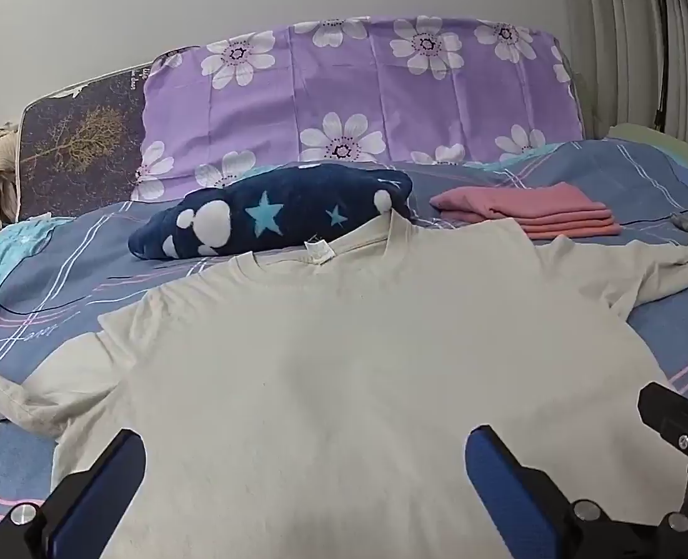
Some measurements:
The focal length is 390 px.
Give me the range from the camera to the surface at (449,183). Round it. Approximately 30 in
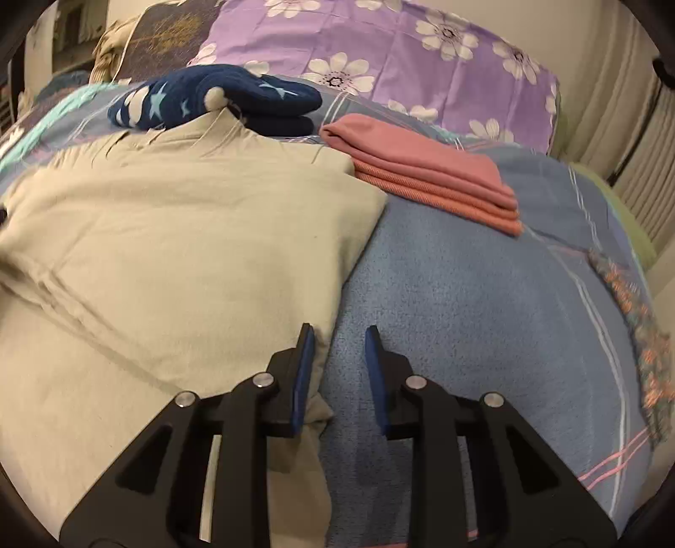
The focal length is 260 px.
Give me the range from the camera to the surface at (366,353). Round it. Approximately 4 in
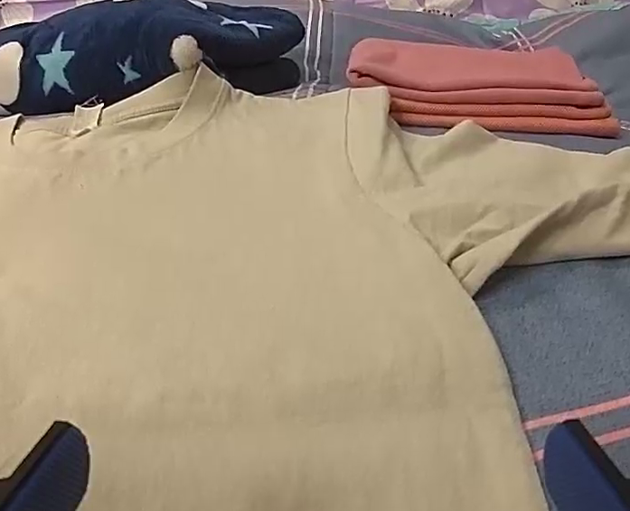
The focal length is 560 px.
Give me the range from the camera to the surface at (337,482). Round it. Approximately 7 in
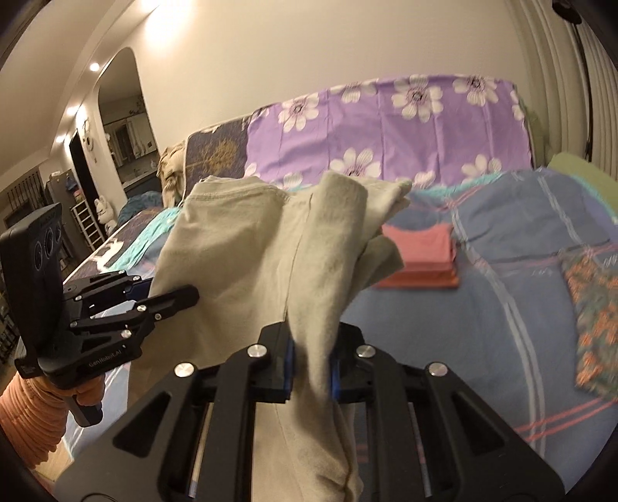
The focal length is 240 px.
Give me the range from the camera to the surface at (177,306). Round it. Approximately 6 in
